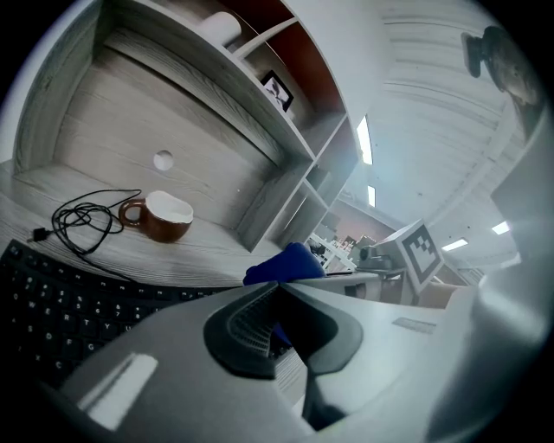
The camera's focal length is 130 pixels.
Operator: how far the cloth at (282,263) from the point at (273,103)
Use a full sentence.
Robot: The real-world distance between the cloth at (282,263) and the point at (273,103) is approximately 11.3 inches.
Operator: how far the point at (357,249) from the point at (360,119)
Use a full sentence.
Robot: The real-world distance between the point at (357,249) and the point at (360,119) is approximately 81.3 inches.
Operator: how far the point at (164,216) from the point at (293,278)
Use a full sentence.
Robot: The real-world distance between the point at (164,216) and the point at (293,278) is approximately 8.6 inches.
Operator: how far the point at (175,200) from the point at (226,181)
Use a full sentence.
Robot: The real-world distance between the point at (175,200) and the point at (226,181) is approximately 6.7 inches.
Operator: Checking: how far is the cloth at (282,263) from my camera right now? Use a full sentence.
Robot: The camera is separated from the cloth at (282,263) by 6.4 inches.
Operator: At what distance from the camera does the point at (175,200) appear? Use a full sentence.
Robot: The z-distance from the camera to the point at (175,200) is 9.3 inches.
Operator: Would you say the point at (360,119) is behind the point at (357,249), depth-wise, from the camera's view? Write 1 for yes and 0 for no.
Robot: 0
